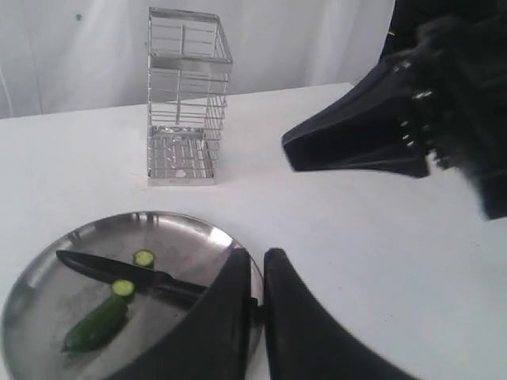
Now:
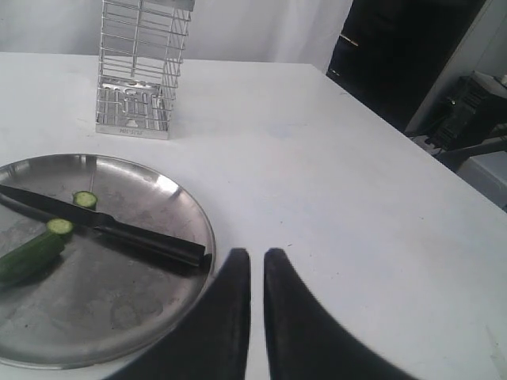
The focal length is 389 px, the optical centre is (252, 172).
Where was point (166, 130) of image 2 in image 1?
[212, 176]
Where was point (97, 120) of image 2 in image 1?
[149, 175]
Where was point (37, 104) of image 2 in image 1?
[95, 163]
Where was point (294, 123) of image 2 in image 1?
hidden
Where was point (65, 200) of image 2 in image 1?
[126, 261]
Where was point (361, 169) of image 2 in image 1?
[410, 194]
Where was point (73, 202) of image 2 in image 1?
[133, 262]
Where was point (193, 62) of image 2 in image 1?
[235, 97]
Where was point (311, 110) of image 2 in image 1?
hidden
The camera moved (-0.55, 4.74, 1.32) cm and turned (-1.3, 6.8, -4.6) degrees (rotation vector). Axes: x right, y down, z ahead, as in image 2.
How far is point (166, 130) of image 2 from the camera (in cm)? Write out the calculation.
In image 1: (212, 176)
Lens distortion: small
With the camera's turn undone = (212, 176) rotated by (1.3, -6.8, 4.6) degrees = (165, 162)
Shift in y = 162 - 130 = 32 px
Pixels from centre = 162 - 172 = -10 px
Depth = (focal length * move down - pixels from centre * move ahead) / shift = (389 * 4.74 - (-10) * 1.32) / 32 = (1843.86 - (-13.2)) / 32 = 1857.06 / 32 = 58.0 cm
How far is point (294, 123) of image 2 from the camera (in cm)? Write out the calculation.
In image 1: hidden, so can't triangulate
Estimated depth ~ 75.7 cm
